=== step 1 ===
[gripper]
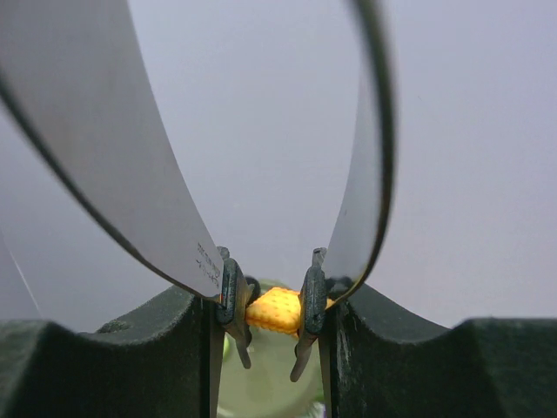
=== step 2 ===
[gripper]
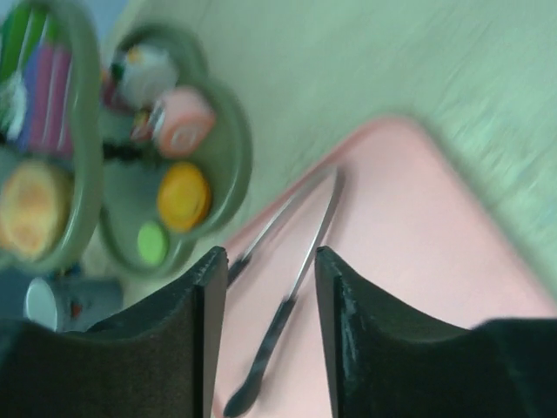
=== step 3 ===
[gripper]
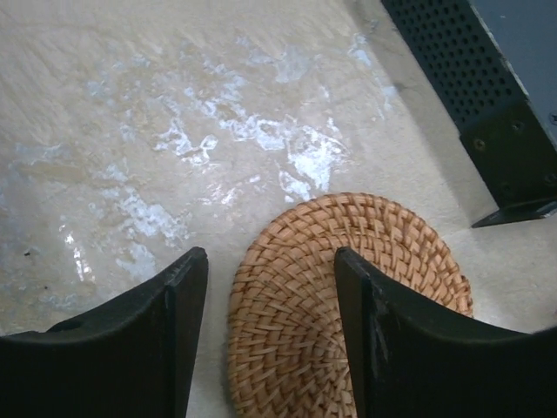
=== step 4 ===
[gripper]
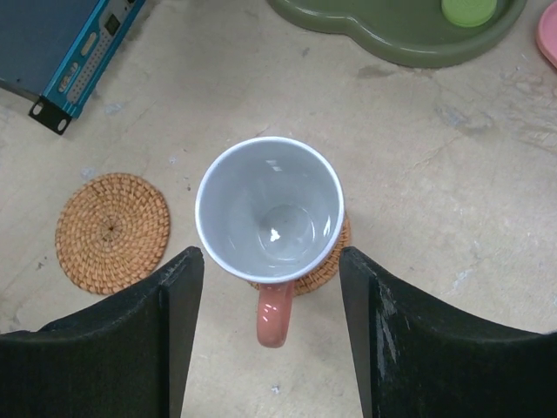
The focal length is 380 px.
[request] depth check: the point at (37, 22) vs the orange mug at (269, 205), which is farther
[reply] The point at (37, 22)
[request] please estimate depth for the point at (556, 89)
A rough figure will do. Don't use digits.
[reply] Thirty-one centimetres
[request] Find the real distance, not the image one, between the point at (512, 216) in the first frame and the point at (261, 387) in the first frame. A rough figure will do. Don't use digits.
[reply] Thirty-nine centimetres
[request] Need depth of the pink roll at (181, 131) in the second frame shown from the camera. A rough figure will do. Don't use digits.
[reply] Thirty-five centimetres
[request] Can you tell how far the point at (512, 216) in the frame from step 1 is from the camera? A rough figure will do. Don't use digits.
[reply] Fifty centimetres
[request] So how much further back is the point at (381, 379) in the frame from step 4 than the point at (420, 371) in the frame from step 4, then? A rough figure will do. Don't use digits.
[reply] Two centimetres
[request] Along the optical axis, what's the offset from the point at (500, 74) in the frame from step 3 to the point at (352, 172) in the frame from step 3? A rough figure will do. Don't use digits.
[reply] Three centimetres
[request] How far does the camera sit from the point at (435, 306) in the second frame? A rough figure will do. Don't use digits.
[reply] Twenty-six centimetres
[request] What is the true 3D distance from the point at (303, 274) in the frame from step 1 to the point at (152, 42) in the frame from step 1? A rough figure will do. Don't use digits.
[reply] Forty-one centimetres
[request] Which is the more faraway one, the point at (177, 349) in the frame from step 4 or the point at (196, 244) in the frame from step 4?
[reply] The point at (196, 244) in the frame from step 4
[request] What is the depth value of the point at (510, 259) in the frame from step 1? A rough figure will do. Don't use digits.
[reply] Fifty-two centimetres
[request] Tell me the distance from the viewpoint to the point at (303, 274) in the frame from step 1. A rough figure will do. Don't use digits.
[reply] Sixty-one centimetres
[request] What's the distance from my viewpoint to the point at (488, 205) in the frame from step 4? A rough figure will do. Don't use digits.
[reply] Twenty-nine centimetres
